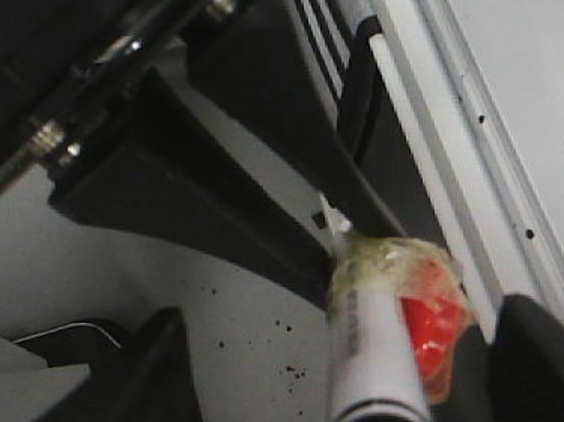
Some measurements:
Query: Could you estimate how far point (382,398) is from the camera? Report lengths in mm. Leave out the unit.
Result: 106
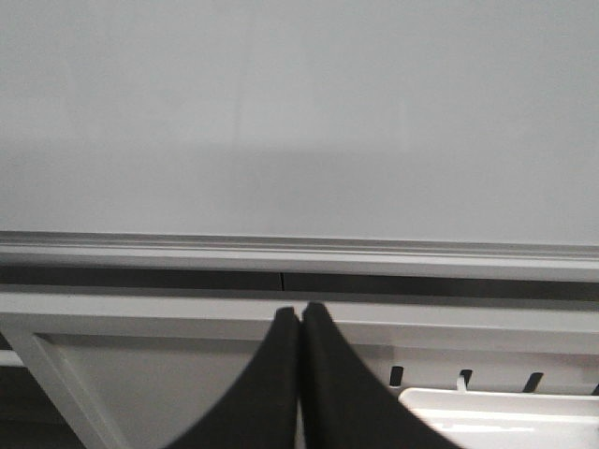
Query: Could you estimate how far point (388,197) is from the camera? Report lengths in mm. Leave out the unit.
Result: 202
